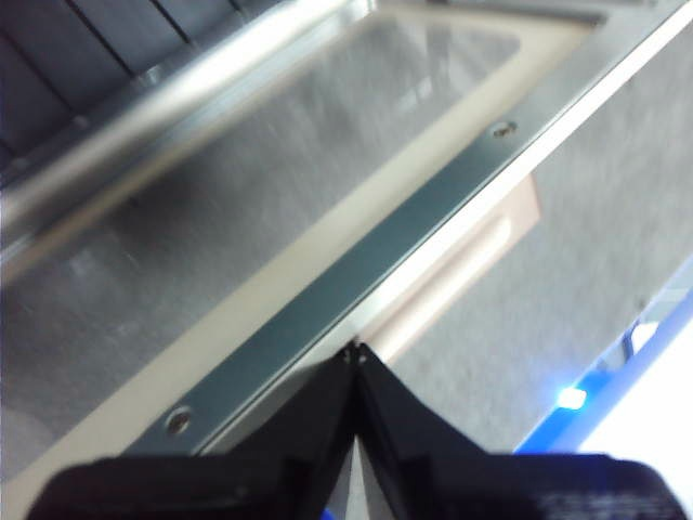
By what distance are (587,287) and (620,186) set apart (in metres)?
0.08

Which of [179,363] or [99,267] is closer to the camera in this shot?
[179,363]

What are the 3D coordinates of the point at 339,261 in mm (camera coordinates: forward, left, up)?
(135, 4, 0)

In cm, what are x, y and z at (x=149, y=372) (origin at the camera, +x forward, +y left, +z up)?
(15.3, 6.3, -3.5)

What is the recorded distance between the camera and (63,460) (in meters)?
0.14

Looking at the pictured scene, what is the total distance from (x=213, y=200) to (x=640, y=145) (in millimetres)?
298

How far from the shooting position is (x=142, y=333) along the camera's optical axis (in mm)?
266

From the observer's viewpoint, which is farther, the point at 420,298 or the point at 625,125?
the point at 625,125

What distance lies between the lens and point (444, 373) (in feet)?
0.98

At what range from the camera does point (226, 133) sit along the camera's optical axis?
11.55 inches

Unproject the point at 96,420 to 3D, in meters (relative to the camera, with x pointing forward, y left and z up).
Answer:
(0.147, 0.077, -0.048)

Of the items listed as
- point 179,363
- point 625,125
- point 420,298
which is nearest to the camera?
point 179,363

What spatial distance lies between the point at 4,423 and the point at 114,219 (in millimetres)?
116

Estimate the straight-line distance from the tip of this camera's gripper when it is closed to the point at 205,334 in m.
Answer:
0.06

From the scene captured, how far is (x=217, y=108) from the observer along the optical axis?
0.29 meters

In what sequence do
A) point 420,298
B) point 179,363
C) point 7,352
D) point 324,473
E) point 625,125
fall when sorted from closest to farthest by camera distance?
point 324,473
point 179,363
point 420,298
point 7,352
point 625,125

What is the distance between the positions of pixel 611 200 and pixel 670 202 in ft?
0.17

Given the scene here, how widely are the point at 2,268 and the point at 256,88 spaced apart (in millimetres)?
171

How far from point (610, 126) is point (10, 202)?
37.6 cm

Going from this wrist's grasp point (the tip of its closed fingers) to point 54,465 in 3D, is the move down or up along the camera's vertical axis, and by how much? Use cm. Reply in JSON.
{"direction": "down", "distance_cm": 2.8}

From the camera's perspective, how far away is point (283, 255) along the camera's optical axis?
165 mm

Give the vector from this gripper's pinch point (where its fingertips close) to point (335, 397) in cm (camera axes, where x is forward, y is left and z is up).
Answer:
(-2.4, 0.5, 0.2)

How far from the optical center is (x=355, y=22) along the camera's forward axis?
31.9 cm

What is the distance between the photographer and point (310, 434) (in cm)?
8.5

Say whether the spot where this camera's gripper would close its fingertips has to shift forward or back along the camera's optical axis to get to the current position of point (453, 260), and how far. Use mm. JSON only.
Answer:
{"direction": "forward", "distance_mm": 54}

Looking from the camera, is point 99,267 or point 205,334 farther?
point 99,267

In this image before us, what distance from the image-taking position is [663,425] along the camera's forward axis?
342 millimetres
